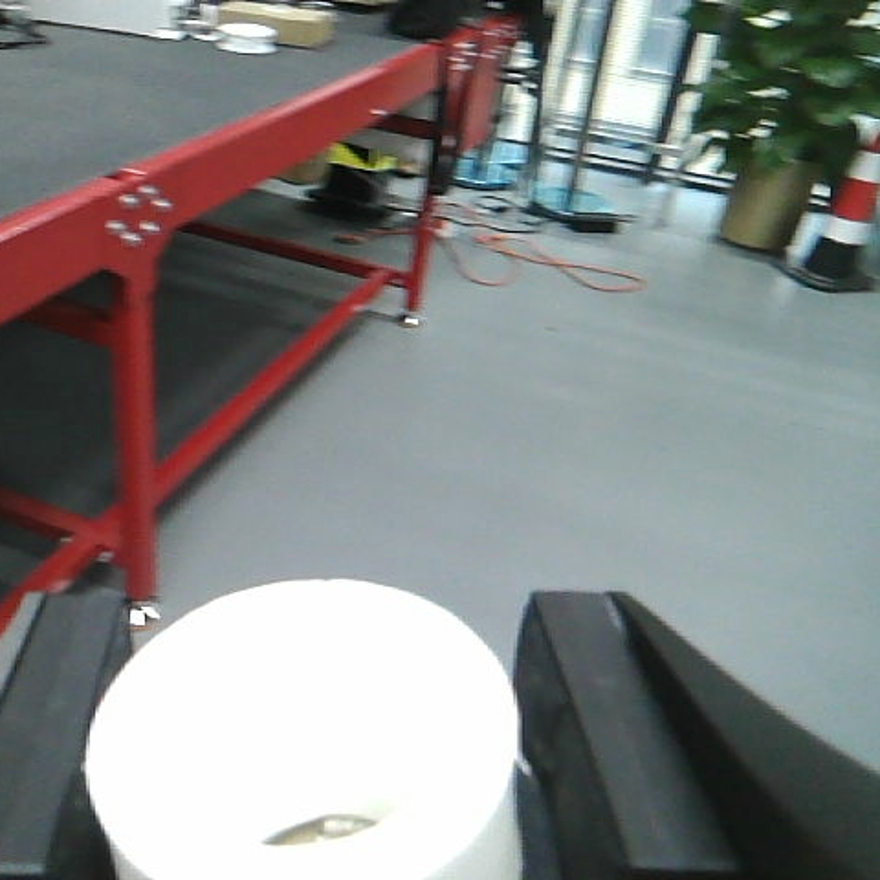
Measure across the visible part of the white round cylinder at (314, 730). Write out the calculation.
Physical size ≈ 4.7 cm
Edges: (90, 730), (516, 730)
Apparent size = 516 − 90 = 426 px
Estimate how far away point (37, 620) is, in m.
0.128
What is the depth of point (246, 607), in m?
0.123
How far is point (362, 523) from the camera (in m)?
1.838
